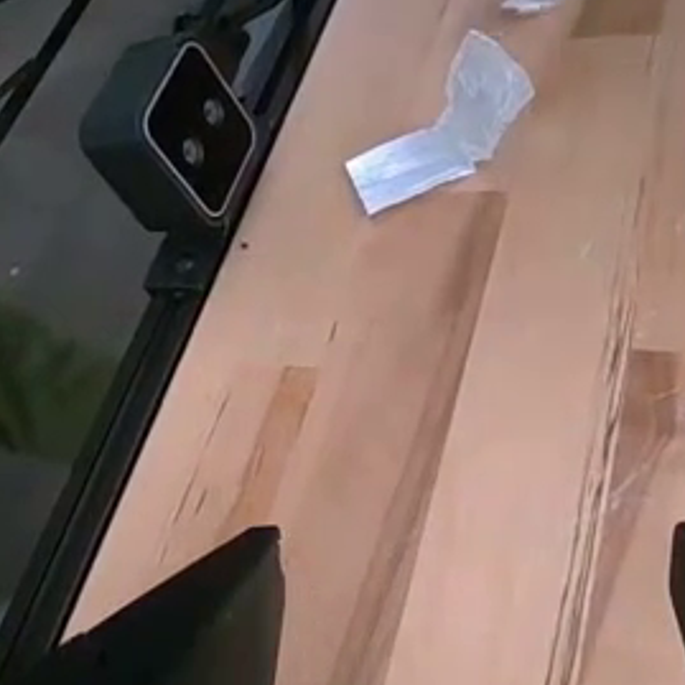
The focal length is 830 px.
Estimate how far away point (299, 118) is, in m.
0.308
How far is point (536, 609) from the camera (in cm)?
19.2
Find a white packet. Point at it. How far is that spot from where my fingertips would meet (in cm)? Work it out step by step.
Where the fingertips would meet: pixel (494, 553), depth ≈ 10.9 cm
White packet: pixel (434, 156), depth ≈ 27.4 cm
Forward = object depth - fingertip depth = 27.4 - 10.9 = 16.5 cm
Right of the fingertips ≈ -0.4 cm
Down from the fingertips ≈ -10.3 cm
Straight-line distance = √(forward² + right² + down²) = √(16.5² + (-0.4)² + (-10.3)²) = 19.5 cm
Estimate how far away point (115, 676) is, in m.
0.066
